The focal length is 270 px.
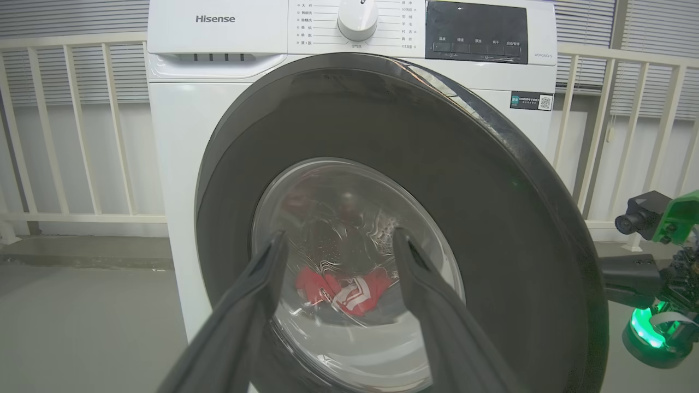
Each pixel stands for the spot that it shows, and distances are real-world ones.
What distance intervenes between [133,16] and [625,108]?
2390 millimetres

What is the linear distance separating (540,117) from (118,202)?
1.717 metres

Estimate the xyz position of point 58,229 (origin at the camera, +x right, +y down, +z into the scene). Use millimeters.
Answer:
(-1643, 104, 1407)

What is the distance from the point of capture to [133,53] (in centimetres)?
110.0

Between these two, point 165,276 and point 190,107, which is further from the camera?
point 165,276

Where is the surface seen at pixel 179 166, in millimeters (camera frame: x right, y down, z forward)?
(-254, -66, 390)

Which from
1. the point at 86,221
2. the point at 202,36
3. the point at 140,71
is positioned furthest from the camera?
the point at 86,221

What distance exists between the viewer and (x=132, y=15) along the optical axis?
1.109 m

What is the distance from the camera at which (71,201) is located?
1281mm

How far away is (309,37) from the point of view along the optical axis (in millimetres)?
358

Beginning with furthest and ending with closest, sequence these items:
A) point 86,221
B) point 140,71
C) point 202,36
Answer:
point 86,221 > point 140,71 > point 202,36

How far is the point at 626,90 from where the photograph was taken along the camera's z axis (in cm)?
124.5

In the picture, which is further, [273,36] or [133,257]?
[133,257]

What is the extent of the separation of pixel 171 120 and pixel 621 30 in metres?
2.008

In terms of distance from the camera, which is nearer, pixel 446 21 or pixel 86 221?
pixel 446 21

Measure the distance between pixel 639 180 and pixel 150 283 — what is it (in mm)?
2496

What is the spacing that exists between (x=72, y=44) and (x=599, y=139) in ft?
8.290

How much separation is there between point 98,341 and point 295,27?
3.628 feet

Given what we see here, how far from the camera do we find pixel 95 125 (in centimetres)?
118.3

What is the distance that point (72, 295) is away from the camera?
3.434 ft

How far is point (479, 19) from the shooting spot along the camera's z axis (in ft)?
1.192

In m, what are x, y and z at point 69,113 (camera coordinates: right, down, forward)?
(-1.305, -0.453, 1.158)

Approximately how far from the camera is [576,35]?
1226 millimetres
